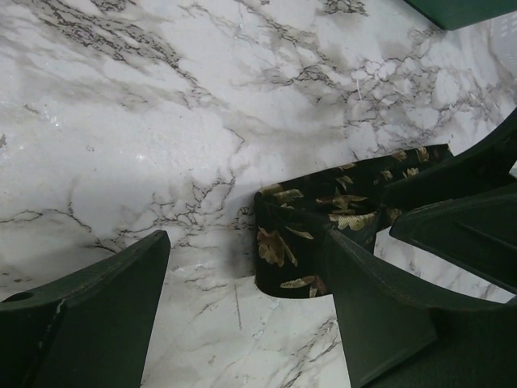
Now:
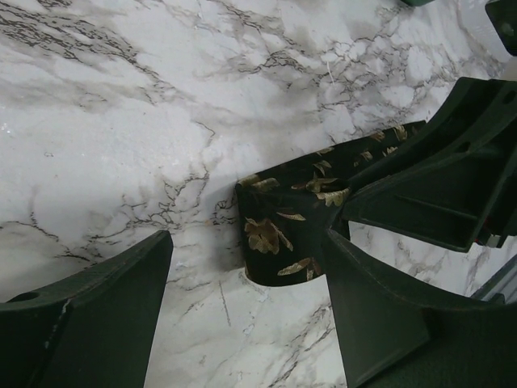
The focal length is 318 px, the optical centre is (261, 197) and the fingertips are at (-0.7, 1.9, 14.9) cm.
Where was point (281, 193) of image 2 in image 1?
[296, 207]
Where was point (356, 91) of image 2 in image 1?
[382, 110]
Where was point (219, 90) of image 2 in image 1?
[252, 100]
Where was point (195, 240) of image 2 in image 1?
[215, 242]
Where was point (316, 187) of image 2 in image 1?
[343, 203]
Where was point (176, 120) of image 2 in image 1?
[209, 126]
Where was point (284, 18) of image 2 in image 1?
[320, 35]
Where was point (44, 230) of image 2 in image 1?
[78, 220]
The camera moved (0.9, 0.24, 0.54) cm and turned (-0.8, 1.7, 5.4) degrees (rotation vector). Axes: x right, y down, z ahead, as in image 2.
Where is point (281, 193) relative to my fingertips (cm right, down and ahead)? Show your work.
In image 1: (296, 207)
Lens distortion: small
Without the rotation = (296, 207) rotated by (0.8, -1.7, -5.4) degrees = (287, 200)
Shift in y = 200 - 193 = 7 px, too small to triangulate
Estimated depth ≈ 18.3 cm
Right of the camera = (x - centre x) × depth / focal length = (281 - 261) × 18.3 / 318 = 1.2 cm
Down from the camera = (y - centre y) × depth / focal length = (193 - 197) × 18.3 / 318 = -0.2 cm
Offset = (right, down, depth) - fingertips = (1.2, -0.2, 18.3) - (-0.7, 1.9, 14.9) = (1.9, -2.1, 3.4) cm
Would closing now pinch that exact spot? no
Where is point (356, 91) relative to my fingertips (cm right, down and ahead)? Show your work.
In image 1: (382, 110)
Lens distortion: small
Without the rotation = (382, 110) rotated by (0.8, -1.7, -5.4) degrees = (363, 96)
Shift in x = 363 - 356 = 7 px, too small to triangulate
Estimated depth ≈ 30.9 cm
Right of the camera ≈ 9.4 cm
Down from the camera ≈ -10.4 cm
Offset = (right, down, depth) - fingertips = (9.4, -10.4, 30.9) - (-0.7, 1.9, 14.9) = (10.1, -12.3, 16.0) cm
Would closing now pinch that exact spot? no
